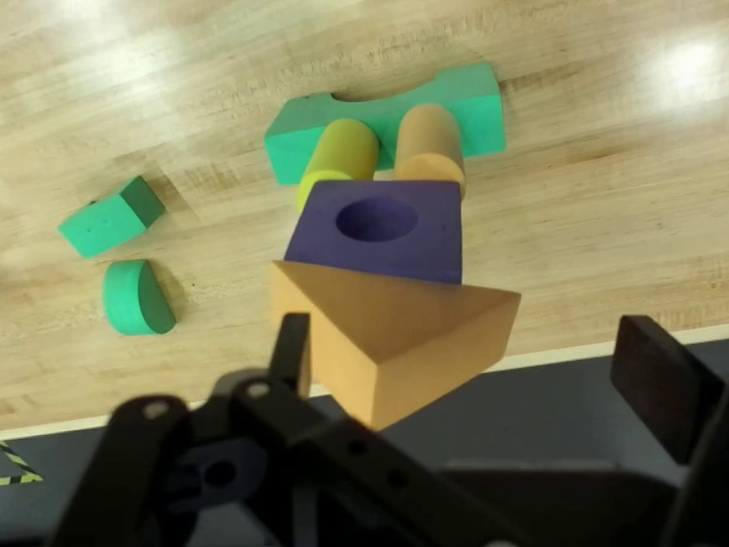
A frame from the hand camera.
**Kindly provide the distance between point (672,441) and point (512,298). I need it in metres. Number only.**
0.094

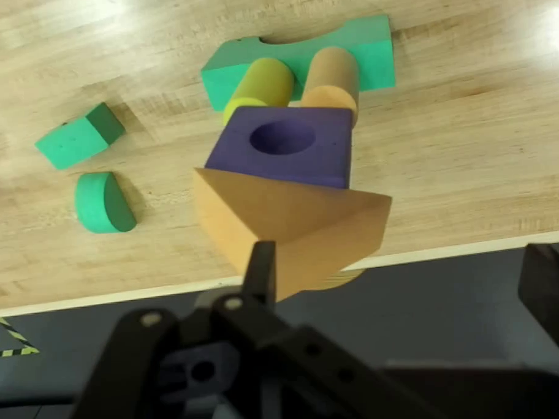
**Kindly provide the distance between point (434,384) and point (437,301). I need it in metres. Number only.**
2.096

